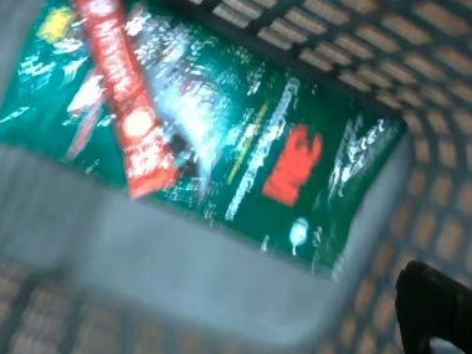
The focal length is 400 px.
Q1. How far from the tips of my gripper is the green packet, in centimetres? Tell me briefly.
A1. Something like 23.8 centimetres.

